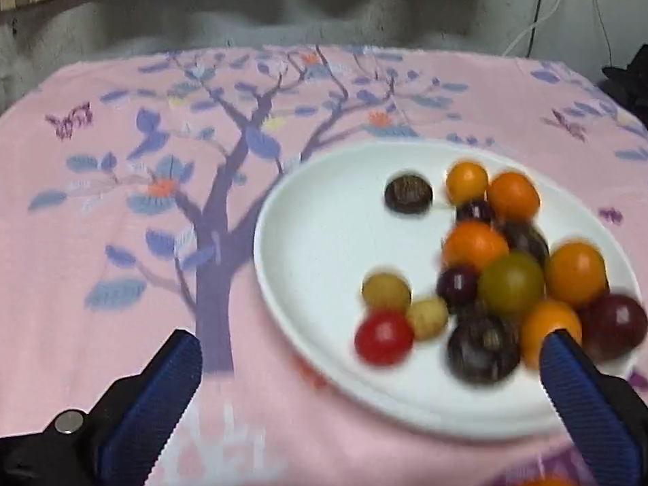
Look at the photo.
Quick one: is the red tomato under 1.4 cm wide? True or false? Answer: False.
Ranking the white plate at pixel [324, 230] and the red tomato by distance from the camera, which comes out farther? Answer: The white plate.
